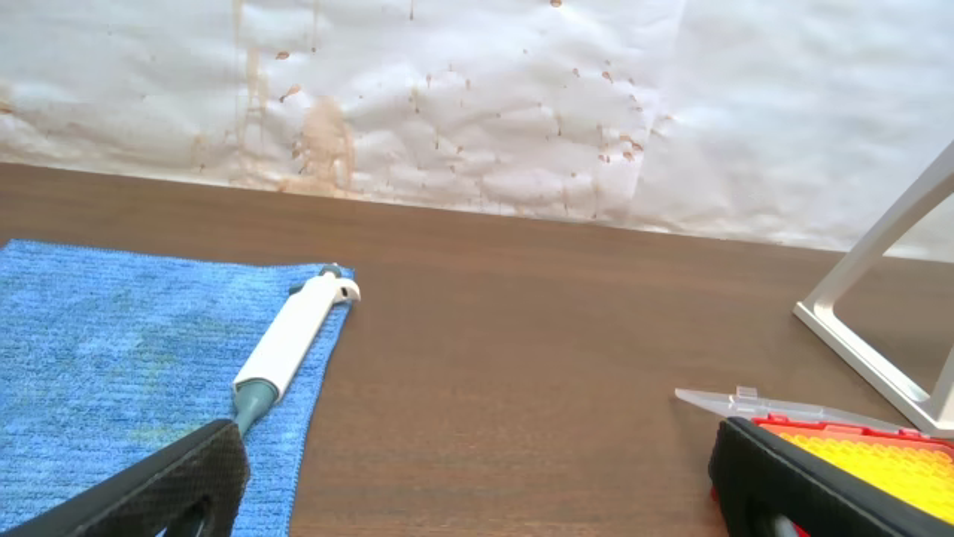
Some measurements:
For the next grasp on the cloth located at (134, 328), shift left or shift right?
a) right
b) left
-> b) left
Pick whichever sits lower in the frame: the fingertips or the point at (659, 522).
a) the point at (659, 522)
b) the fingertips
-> a) the point at (659, 522)
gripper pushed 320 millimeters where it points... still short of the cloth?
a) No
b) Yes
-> a) No
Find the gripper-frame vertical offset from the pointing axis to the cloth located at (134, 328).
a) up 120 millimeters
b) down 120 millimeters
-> b) down 120 millimeters
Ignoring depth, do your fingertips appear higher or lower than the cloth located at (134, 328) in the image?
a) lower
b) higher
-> a) lower
